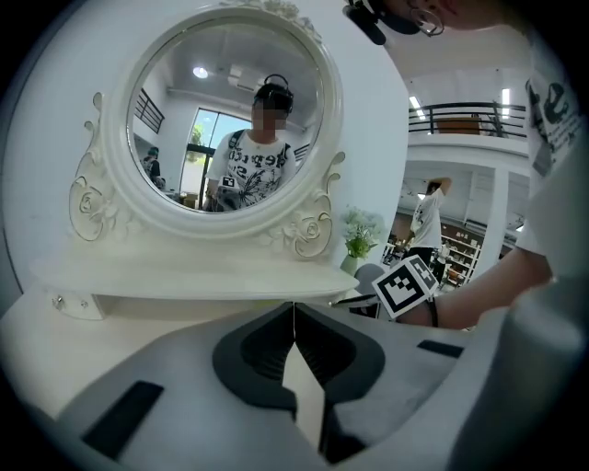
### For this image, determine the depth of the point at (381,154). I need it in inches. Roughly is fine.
Looks like 19 in.

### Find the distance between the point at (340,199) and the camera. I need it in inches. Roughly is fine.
16 in or so.

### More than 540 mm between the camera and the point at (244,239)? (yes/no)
no

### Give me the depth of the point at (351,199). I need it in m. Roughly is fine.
The camera is 0.45 m from the point at (351,199).

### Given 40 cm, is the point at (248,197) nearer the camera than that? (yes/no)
yes

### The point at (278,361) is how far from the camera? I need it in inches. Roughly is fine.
Estimated at 3 in.

